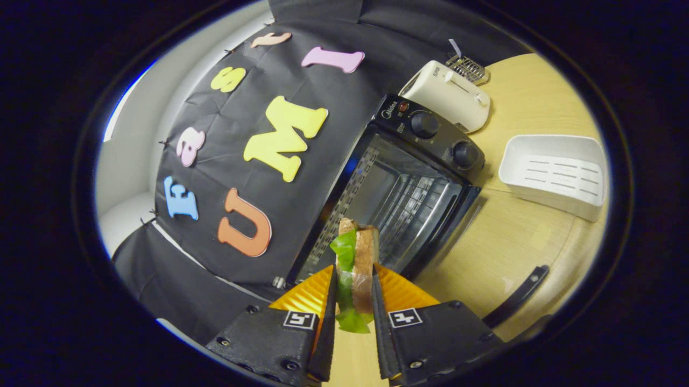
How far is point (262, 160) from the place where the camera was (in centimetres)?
66.0

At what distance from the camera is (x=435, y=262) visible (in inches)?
8.63

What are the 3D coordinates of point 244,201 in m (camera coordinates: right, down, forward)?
(-0.465, 0.021, 0.689)

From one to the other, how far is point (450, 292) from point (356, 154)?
0.757ft

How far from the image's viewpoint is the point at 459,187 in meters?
0.197

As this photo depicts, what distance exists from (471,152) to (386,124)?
0.119 m

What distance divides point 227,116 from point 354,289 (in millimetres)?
940

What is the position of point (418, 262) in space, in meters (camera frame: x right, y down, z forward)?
(0.103, 0.105, 0.216)

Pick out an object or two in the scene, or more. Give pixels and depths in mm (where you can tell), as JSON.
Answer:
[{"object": "white tray", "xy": [555, 167]}, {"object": "black electric oven", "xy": [430, 156], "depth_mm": 182}, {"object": "small wire rack", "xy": [469, 65]}, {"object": "door handle", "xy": [517, 304]}, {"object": "white toaster", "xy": [447, 94], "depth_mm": 207}]

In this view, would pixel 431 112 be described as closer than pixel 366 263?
No

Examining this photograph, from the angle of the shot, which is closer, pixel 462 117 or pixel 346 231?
pixel 346 231

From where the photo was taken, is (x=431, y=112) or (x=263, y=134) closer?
(x=431, y=112)

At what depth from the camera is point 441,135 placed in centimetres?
17.2

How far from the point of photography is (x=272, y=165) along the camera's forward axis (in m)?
0.663

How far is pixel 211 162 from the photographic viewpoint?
0.654 m

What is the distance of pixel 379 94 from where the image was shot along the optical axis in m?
0.567

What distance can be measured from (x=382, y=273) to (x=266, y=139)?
28.62 inches

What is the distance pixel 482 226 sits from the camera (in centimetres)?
16.9
